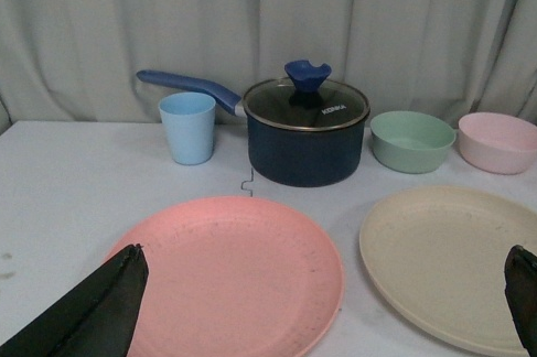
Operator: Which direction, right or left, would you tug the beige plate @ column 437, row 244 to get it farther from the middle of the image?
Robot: Right.
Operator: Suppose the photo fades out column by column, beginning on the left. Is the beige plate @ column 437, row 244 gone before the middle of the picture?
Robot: No.
